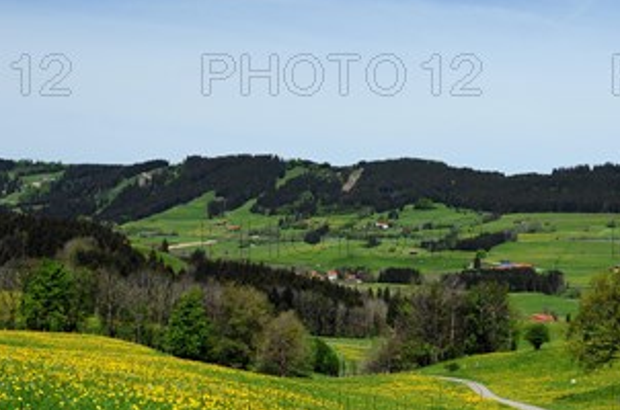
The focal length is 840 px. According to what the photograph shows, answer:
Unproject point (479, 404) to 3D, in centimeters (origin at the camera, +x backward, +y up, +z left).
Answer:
(-5832, -1369, -1173)

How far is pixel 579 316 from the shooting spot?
257ft

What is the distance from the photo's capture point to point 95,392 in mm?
24242

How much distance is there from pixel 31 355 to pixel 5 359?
6.97m

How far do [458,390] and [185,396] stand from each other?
52000mm

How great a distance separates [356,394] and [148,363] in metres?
12.4

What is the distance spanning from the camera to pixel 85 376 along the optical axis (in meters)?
30.5

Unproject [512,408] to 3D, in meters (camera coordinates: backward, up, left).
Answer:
(-58.25, -14.02, -14.01)

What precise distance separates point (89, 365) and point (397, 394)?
28960 millimetres

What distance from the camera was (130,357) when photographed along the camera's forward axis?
176 ft

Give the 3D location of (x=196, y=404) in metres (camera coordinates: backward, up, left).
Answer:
(-23.87, -5.37, 3.00)

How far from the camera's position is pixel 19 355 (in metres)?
40.3

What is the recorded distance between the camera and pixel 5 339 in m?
62.2

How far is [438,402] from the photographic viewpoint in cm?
5551

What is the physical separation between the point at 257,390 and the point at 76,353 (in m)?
15.9

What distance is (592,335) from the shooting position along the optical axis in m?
77.0

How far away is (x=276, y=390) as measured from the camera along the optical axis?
41.4 metres
